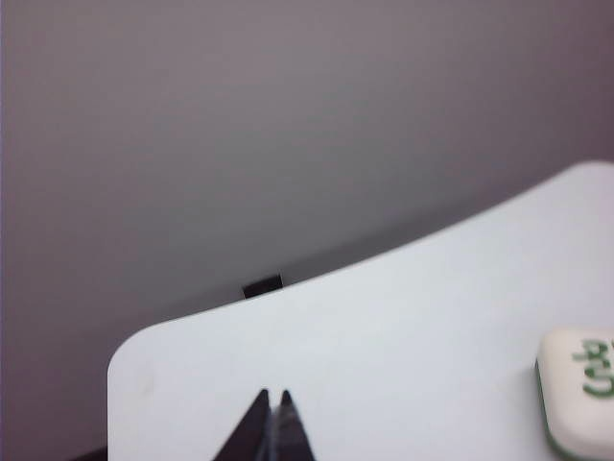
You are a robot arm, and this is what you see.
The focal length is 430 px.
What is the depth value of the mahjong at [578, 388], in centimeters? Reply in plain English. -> The distance between the lens and the mahjong at [578, 388] is 31.5 centimeters.
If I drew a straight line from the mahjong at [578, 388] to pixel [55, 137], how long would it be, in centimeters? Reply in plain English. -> The estimated distance from pixel [55, 137] to the mahjong at [578, 388] is 72.3 centimeters.
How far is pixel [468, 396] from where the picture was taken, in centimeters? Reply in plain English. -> The z-distance from the camera to pixel [468, 396] is 38.5 centimeters.
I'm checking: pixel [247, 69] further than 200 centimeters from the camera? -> no
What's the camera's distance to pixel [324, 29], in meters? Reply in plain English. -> Pixel [324, 29] has a depth from the camera of 0.704 meters.
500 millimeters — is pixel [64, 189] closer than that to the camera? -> no
